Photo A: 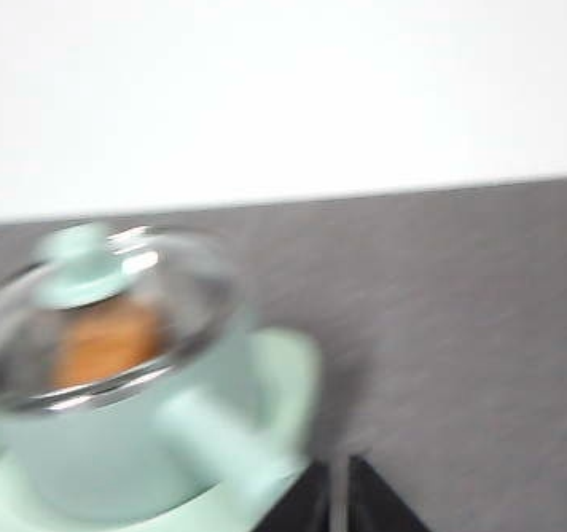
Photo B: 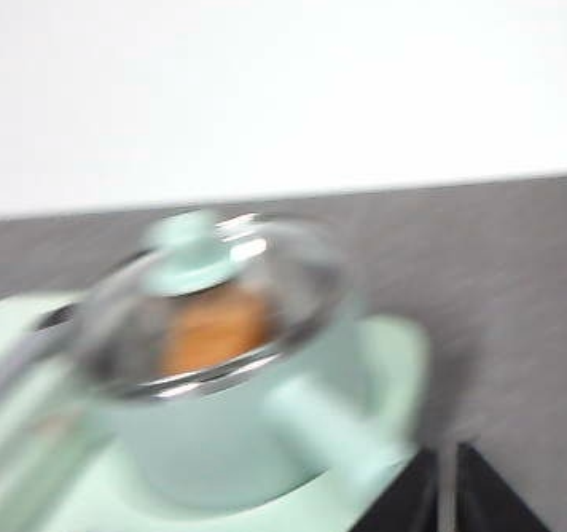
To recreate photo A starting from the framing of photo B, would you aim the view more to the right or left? Right.
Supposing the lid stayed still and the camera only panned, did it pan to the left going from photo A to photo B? Yes.
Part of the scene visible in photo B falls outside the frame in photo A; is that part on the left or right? Left.
